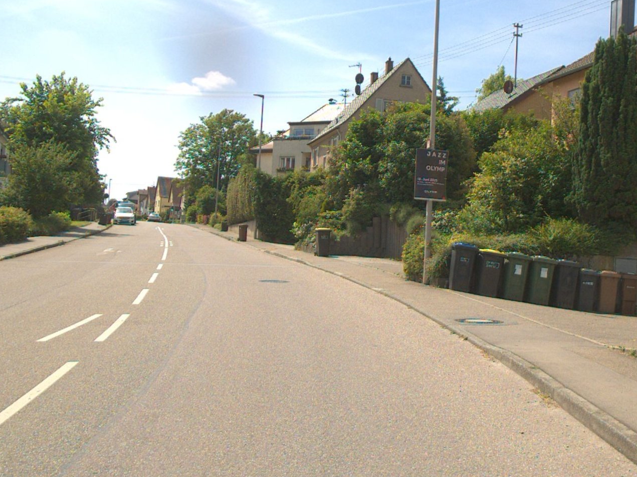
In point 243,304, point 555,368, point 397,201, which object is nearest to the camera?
point 555,368

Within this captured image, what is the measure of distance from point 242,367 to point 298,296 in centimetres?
874

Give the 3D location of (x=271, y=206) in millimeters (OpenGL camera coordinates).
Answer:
(-2828, 1831, -49228)

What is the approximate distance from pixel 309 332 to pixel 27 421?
574 cm

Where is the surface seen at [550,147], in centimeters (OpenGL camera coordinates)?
(620, 232, -2134)

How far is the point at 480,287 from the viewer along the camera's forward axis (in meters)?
18.5

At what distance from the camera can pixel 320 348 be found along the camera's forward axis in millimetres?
10483

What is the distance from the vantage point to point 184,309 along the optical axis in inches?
588

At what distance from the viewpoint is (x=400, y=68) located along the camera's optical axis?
2223 inches

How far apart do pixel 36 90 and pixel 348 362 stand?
4747cm

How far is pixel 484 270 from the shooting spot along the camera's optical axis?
61.0 ft

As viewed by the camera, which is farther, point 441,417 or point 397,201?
point 397,201

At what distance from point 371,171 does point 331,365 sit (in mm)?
24641

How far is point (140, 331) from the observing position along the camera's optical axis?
11.9 meters

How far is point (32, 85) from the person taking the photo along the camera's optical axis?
52416mm

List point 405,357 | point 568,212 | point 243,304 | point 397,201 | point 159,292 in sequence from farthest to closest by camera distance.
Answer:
point 397,201, point 568,212, point 159,292, point 243,304, point 405,357

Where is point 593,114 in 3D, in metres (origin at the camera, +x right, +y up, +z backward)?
(6.68, 2.87, -19.26)

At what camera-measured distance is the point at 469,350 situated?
10.3 meters

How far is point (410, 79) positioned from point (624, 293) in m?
40.0

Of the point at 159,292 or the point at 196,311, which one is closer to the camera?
the point at 196,311

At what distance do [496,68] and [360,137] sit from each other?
32954mm

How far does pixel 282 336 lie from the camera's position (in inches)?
452

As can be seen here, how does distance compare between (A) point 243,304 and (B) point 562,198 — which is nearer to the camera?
(A) point 243,304
